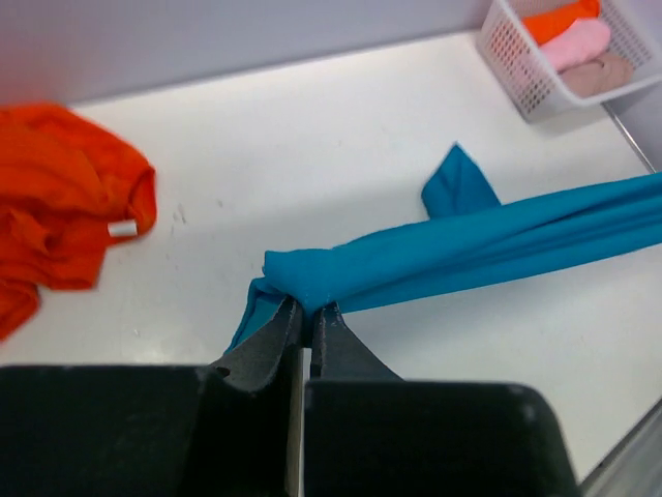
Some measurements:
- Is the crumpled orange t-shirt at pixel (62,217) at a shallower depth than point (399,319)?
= Yes
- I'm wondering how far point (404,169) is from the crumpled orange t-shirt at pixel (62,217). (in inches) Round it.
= 18
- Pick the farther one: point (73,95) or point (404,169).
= point (404,169)
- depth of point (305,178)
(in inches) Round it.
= 22
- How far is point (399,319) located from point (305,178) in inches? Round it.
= 9
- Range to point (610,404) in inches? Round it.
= 23
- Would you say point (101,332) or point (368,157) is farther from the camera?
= point (368,157)
